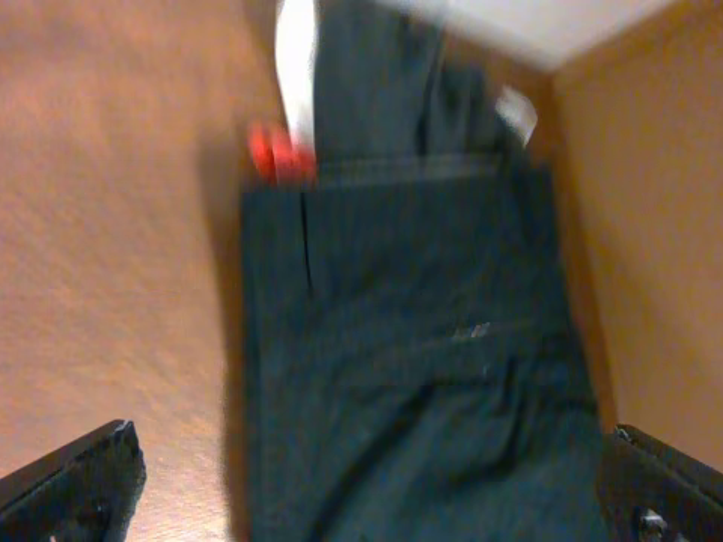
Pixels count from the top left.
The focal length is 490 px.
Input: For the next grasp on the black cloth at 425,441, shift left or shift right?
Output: right
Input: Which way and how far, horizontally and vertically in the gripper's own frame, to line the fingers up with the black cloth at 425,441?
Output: 3.4cm to the right, 15.3cm down
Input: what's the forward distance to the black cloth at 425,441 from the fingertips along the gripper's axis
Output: around 16.1cm
